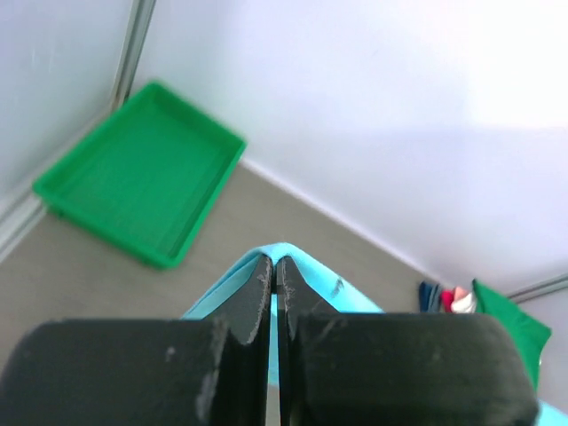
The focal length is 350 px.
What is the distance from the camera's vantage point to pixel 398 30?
23.24 inches

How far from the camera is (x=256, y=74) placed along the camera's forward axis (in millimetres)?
698

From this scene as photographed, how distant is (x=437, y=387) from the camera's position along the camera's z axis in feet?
0.098

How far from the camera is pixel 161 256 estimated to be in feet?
1.849

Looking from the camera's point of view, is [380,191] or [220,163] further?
[380,191]

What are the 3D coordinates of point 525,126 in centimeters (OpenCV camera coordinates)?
(46.6, -17.1, 66.6)

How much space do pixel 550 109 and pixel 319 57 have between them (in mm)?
437

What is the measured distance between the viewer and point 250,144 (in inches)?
32.58

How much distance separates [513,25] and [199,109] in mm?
607

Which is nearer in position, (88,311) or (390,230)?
(88,311)

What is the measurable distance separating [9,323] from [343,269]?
643 millimetres

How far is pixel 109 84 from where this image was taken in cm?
71.9

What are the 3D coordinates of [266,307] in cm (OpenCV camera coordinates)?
(-0.5, 2.3, 8.8)

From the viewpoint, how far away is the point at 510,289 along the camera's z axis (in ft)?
3.342

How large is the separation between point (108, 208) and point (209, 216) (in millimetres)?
192

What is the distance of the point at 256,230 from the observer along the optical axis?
0.771m

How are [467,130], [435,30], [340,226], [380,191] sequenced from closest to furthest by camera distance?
[435,30] → [467,130] → [380,191] → [340,226]
